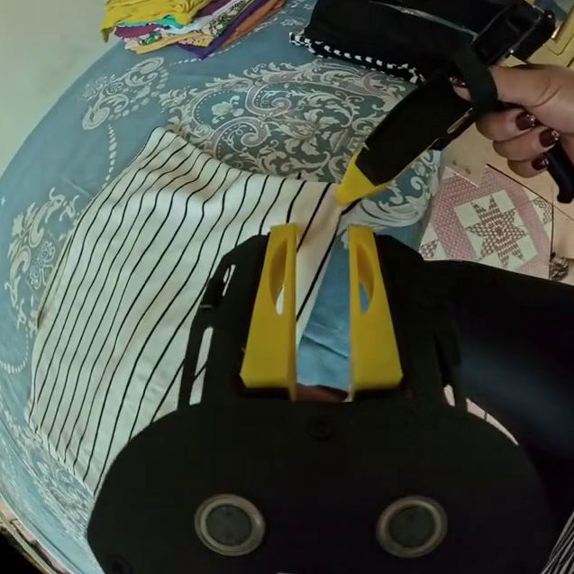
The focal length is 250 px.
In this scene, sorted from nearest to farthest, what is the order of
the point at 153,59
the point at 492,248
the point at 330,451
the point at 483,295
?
the point at 330,451 → the point at 483,295 → the point at 153,59 → the point at 492,248

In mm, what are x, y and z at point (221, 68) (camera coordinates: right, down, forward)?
(-196, -552, 487)

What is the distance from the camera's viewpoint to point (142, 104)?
494 millimetres

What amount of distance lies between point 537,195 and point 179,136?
6.581ft

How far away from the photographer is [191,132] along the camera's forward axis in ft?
1.467

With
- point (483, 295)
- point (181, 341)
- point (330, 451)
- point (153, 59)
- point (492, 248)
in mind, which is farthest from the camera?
point (492, 248)

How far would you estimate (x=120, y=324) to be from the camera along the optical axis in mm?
370

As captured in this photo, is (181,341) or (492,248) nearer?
(181,341)

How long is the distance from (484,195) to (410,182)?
1.259 m

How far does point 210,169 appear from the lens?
0.404 meters

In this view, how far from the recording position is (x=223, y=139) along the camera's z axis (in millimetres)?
433

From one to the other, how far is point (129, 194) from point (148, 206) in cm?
7.2

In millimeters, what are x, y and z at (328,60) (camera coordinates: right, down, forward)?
(86, -549, 450)

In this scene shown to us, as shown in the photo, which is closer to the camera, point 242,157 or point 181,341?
point 181,341

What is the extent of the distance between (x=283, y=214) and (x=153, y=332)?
264 mm

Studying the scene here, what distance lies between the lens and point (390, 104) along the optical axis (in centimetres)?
40.2

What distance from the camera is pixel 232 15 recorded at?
41.9 cm

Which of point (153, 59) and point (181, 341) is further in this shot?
point (153, 59)

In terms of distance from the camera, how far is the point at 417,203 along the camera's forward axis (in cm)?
36.4

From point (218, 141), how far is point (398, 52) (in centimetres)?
48.5

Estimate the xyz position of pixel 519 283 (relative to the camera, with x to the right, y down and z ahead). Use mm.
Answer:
(305, 11, 246)

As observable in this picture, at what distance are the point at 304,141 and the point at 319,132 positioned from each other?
36 millimetres

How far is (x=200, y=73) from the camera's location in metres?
0.492
